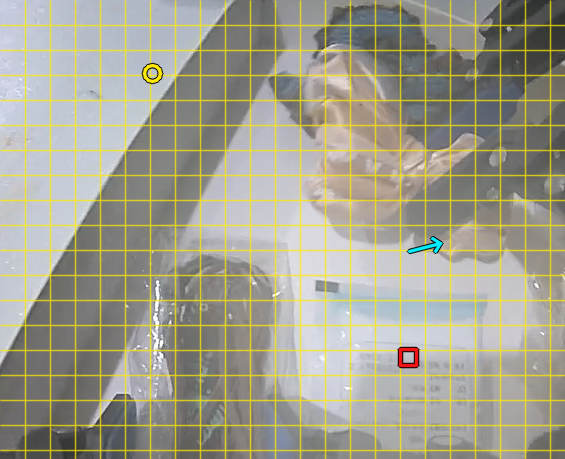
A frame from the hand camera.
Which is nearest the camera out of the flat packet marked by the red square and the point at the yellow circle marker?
The flat packet marked by the red square.
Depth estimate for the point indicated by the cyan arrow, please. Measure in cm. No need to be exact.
19 cm.
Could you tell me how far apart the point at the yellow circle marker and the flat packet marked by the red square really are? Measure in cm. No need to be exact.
19 cm.
